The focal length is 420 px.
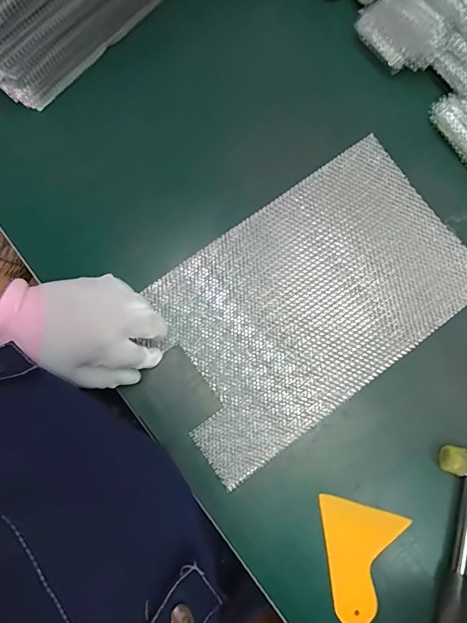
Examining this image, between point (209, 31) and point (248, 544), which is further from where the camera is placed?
point (209, 31)

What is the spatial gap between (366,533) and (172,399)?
0.709ft

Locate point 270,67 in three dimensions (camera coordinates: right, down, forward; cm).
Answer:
(4.4, -28.0, 49.3)

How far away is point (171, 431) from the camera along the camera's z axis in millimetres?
391

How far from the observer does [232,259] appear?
0.429 meters

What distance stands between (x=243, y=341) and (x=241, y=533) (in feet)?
0.570

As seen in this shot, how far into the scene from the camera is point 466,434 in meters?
0.400

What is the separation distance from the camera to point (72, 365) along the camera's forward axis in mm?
340

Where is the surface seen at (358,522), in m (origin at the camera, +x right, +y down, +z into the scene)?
(0.115, 0.194, 0.380)

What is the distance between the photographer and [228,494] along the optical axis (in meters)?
0.376

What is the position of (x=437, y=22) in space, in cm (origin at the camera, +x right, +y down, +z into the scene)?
(20.0, -28.1, 41.4)

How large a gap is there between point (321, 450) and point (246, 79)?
1.372 feet

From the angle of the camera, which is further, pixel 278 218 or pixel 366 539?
pixel 278 218

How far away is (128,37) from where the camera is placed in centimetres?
48.3

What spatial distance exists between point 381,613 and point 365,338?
244 mm

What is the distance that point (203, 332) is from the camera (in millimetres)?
416

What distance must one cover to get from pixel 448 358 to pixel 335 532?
198 mm

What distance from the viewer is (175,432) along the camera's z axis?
15.41 inches

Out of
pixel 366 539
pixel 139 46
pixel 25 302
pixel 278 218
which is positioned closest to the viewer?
pixel 25 302

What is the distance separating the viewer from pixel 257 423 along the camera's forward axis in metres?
0.397

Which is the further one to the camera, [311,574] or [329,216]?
[329,216]

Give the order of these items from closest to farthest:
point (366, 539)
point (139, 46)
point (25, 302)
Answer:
point (25, 302) < point (366, 539) < point (139, 46)

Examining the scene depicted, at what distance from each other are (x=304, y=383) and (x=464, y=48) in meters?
0.373
